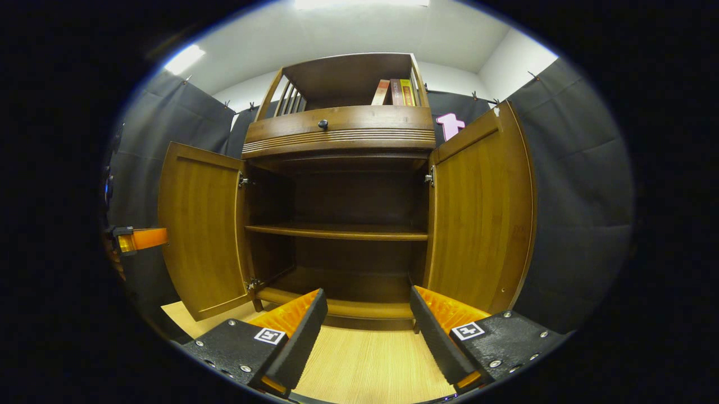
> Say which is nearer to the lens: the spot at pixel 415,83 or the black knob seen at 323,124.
the black knob seen at 323,124
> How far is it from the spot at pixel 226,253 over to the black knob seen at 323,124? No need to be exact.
49 cm
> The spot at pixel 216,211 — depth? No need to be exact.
37 cm
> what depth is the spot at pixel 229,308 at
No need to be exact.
35 cm
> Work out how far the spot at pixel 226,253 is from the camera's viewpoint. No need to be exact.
40 cm
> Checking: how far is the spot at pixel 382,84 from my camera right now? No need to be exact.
59 cm
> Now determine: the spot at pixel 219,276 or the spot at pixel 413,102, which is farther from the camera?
the spot at pixel 413,102
